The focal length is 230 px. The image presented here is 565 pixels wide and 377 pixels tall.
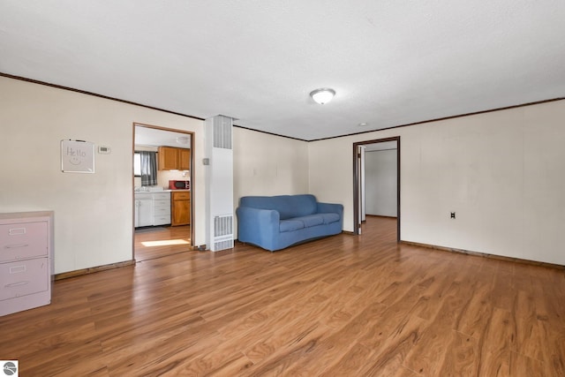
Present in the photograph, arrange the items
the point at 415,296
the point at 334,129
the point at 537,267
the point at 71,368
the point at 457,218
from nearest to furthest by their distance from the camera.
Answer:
1. the point at 71,368
2. the point at 415,296
3. the point at 537,267
4. the point at 457,218
5. the point at 334,129

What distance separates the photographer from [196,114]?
392 cm

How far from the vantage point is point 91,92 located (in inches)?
118

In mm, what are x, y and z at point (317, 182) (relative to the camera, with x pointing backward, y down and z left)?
(-6062, -160, -904)

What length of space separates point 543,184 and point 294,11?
4.13 meters

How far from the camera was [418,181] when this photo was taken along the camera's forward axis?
441 centimetres

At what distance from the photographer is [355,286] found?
262 centimetres

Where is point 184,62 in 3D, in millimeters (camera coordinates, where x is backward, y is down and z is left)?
(-2254, -1217, 949)

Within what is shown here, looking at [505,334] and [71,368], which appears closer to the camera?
[71,368]

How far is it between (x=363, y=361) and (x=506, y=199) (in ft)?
12.0

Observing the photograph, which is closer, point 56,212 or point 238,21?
point 238,21

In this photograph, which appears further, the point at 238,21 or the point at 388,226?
the point at 388,226

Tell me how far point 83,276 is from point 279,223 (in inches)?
107

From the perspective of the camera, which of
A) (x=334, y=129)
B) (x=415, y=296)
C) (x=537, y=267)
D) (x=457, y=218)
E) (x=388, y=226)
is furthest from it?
(x=388, y=226)

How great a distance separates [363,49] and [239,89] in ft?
4.95

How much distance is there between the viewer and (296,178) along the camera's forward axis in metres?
5.91

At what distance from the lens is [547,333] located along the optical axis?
1.77 m

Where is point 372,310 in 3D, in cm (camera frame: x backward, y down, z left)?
(-212, 111, -82)

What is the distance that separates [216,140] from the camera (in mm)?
4070

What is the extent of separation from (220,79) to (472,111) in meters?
3.91

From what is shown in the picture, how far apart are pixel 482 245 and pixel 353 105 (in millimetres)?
3057

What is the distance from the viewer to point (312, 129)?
495cm

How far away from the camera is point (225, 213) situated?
419cm
